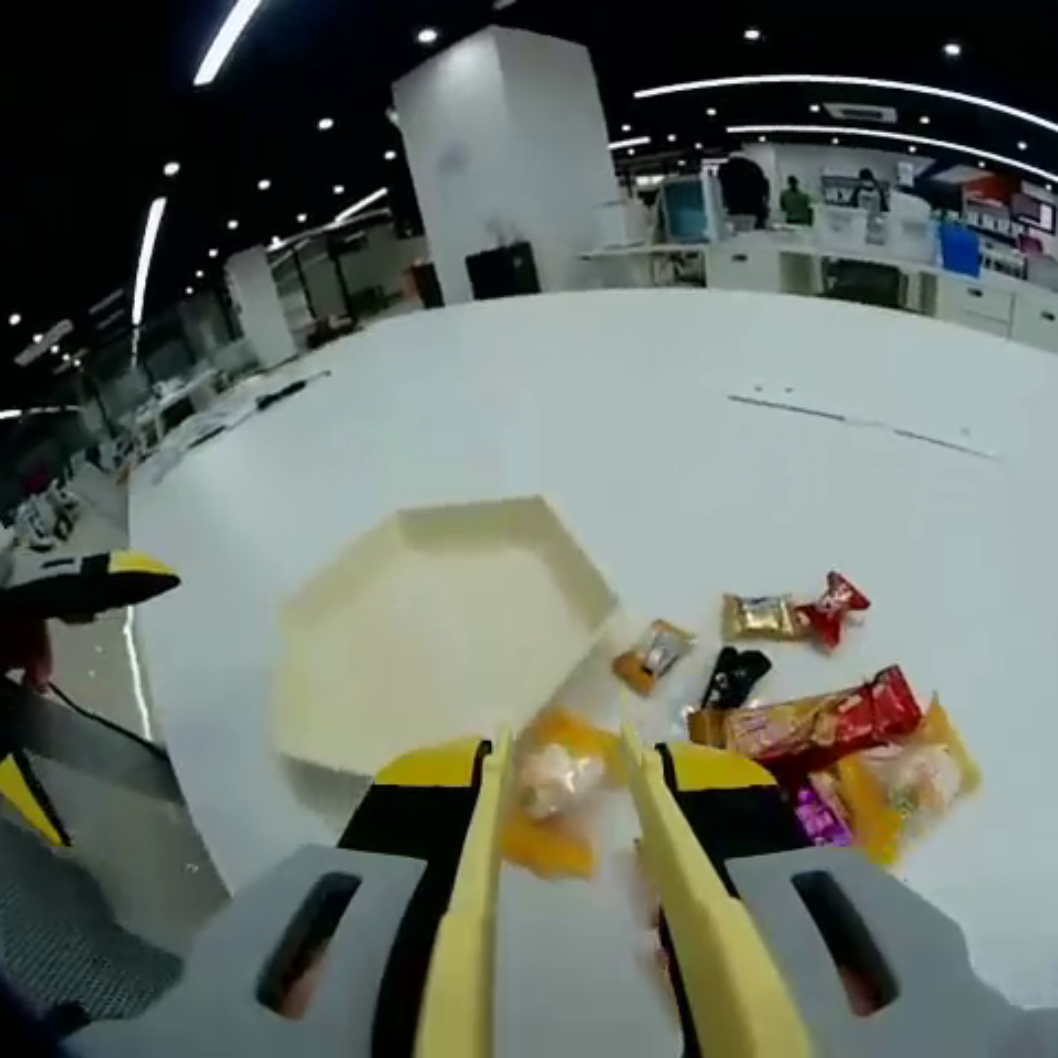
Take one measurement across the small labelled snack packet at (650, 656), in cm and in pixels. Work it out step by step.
Real size ≈ 3.9 cm
Endpoints: (625, 683), (677, 628)
Size in pixels = √((677 − 625)² + (683 − 628)²) = 76 px
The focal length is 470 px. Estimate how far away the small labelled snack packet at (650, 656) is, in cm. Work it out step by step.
Depth = focal length × real size / size in pixels = 470 × 3.9 / 76 = 24.1 cm
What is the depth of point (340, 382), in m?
0.890
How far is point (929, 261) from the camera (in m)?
1.460
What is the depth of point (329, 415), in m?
0.698
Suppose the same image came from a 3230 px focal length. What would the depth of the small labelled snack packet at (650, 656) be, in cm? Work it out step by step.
Depth = focal length × real size / size in pixels = 3230 × 3.9 / 76 = 165.8 cm
